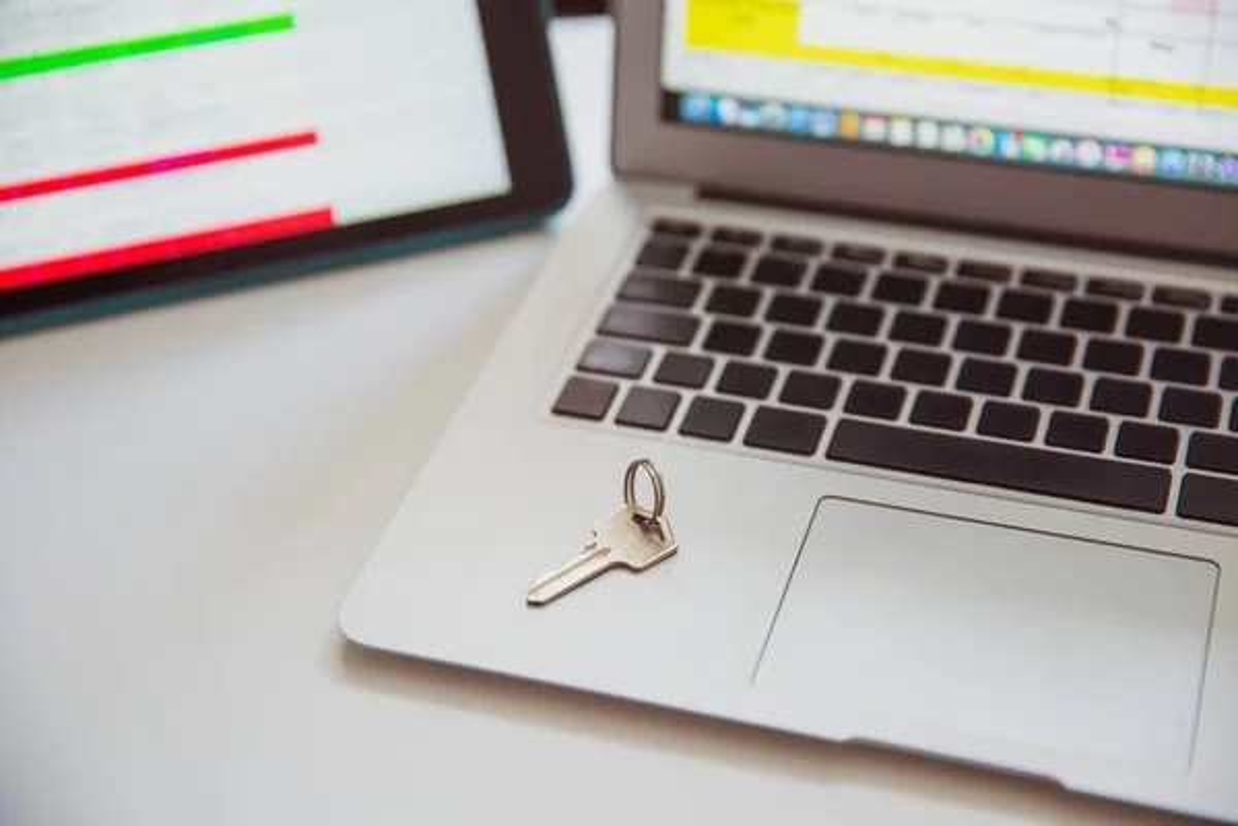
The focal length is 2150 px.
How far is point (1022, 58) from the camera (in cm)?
64.9
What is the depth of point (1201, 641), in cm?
55.1
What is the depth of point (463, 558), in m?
0.585
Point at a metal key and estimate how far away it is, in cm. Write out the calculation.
Pixel: (615, 542)
Edge pixels: (539, 606), (665, 500)
Size in the image = √((665 - 539)² + (606 - 500)²) = 165 px
True size ≈ 4.4 cm
Distance = focal length × true size / size in the image = 2150 × 4.4 / 165 = 57.3 cm
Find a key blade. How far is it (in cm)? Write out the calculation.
Pixel: (570, 577)
Edge pixels: (527, 599), (611, 554)
Size in the image = √((611 - 527)² + (599 - 554)²) = 95 px
True size ≈ 2.6 cm
Distance = focal length × true size / size in the image = 2150 × 2.6 / 95 = 58.8 cm
